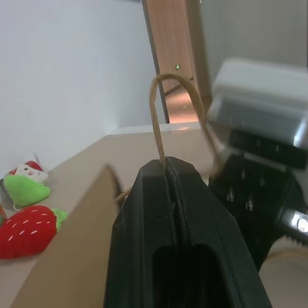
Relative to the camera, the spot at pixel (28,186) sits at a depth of 532 millimetres.
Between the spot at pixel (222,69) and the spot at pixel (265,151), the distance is 42 millimetres.
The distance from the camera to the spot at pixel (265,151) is 116 millimetres.
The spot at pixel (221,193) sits 127 millimetres from the camera.
